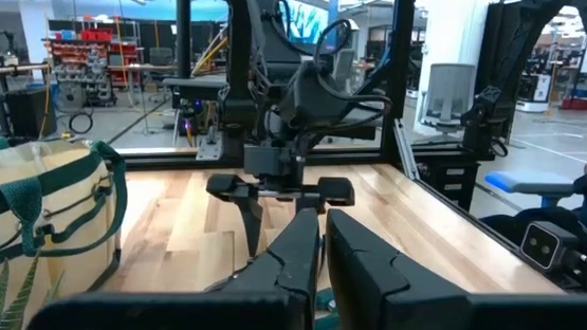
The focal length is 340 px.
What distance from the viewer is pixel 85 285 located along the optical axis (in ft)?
1.014

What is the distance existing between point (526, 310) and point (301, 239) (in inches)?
2.05

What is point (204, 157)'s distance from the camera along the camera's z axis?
0.668 meters

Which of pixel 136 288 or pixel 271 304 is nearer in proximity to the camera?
pixel 271 304

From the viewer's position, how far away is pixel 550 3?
666 millimetres

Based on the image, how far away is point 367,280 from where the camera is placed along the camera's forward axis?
0.068 meters

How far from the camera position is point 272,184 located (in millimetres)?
379

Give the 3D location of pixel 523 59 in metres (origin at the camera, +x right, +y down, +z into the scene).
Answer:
(0.491, -0.226, 0.728)

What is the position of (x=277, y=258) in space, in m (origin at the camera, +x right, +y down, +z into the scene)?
(-0.003, 0.020, 0.072)

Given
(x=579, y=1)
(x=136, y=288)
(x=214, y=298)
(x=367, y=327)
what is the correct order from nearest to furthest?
(x=214, y=298) → (x=367, y=327) → (x=136, y=288) → (x=579, y=1)

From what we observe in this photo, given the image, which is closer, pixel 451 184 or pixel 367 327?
pixel 367 327

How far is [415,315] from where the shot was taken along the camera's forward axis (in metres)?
0.049

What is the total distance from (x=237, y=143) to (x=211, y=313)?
2.139 feet

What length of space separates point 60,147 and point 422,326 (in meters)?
0.434

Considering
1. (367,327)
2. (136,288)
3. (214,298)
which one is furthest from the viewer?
(136,288)

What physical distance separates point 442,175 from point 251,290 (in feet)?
2.846

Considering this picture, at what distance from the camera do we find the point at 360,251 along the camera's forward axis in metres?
0.077

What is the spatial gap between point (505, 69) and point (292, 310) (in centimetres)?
88.3

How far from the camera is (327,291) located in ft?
1.071

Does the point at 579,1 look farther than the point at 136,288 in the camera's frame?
Yes

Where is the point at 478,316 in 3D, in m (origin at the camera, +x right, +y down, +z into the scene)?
(0.020, 0.016, 0.036)

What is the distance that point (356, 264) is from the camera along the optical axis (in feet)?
0.242

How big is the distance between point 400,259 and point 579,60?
6.060m
